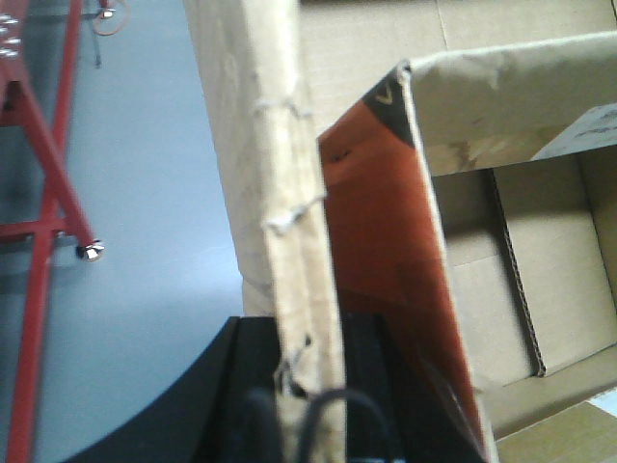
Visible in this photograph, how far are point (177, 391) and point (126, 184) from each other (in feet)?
4.572

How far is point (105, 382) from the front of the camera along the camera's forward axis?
1256 mm

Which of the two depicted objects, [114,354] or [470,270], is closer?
[470,270]

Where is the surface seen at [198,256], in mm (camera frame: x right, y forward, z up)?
(-285, 1380, -133)

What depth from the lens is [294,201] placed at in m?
0.091

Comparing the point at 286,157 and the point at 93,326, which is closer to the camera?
the point at 286,157

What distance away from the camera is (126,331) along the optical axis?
1.194 metres

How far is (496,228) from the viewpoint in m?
0.315

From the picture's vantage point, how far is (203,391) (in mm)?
82

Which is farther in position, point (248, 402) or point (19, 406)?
point (19, 406)

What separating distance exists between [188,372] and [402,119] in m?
0.089

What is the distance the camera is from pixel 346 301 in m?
0.200

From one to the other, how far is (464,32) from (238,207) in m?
0.239

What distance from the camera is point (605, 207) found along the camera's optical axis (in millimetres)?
321

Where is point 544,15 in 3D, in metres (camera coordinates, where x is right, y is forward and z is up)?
(0.172, 0.333, 0.135)

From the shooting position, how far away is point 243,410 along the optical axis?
0.083 m

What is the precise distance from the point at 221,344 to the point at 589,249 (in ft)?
1.038

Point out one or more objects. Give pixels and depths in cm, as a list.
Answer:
- large brown cardboard box [281, 145]: 9.1 cm
